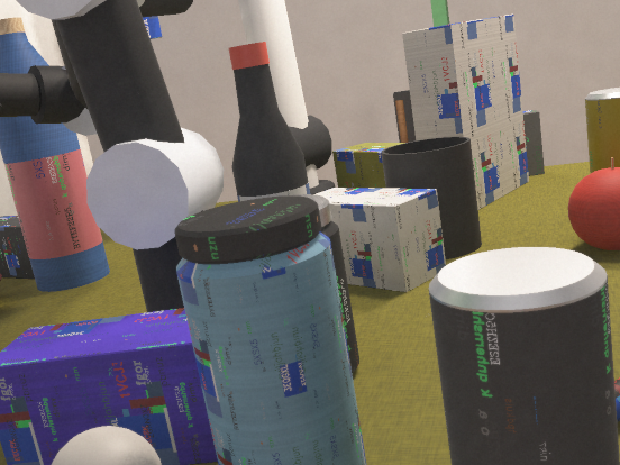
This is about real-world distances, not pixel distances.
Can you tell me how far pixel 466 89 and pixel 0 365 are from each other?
24.72 inches

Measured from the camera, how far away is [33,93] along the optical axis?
2.286 ft

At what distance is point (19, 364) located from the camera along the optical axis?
410 mm

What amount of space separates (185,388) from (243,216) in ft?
0.408

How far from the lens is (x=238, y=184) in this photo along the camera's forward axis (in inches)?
23.15

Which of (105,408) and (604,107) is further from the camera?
(604,107)

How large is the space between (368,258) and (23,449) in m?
0.345

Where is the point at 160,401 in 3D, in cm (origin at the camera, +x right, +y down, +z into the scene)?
(-8.5, 9.5, 40.8)

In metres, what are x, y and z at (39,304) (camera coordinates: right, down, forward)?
(-0.301, 0.081, 0.804)

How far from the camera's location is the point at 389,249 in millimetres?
645

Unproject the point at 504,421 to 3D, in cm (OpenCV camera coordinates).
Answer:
(7.1, 6.9, 26.6)

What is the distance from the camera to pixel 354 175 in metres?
1.051

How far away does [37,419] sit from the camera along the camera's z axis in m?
0.417

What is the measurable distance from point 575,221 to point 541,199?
0.245 metres

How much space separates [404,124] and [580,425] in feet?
8.252

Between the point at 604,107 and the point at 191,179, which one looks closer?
the point at 191,179

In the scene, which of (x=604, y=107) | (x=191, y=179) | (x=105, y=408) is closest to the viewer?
(x=105, y=408)

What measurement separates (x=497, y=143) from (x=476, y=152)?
0.056m

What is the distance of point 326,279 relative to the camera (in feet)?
1.084

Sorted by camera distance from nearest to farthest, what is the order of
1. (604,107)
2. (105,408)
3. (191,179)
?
1. (105,408)
2. (191,179)
3. (604,107)

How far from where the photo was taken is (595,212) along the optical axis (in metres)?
0.636

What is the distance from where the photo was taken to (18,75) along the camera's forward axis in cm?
69.6
